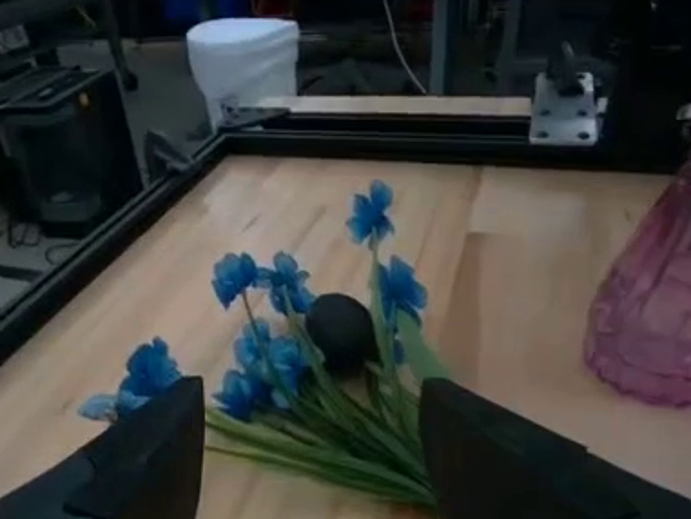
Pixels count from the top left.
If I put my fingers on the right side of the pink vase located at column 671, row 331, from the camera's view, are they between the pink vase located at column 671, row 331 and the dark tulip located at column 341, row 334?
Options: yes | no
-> no
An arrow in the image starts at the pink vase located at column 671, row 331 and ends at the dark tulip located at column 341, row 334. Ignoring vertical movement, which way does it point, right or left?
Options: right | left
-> left
